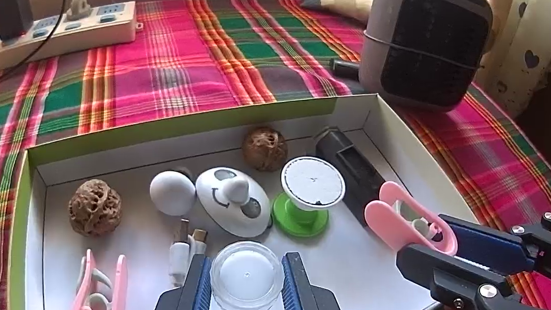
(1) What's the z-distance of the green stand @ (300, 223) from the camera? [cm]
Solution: 17
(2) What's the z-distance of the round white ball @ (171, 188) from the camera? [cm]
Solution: 16
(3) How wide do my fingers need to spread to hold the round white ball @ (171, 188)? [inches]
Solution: 1
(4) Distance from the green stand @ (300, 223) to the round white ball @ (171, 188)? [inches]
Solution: 3
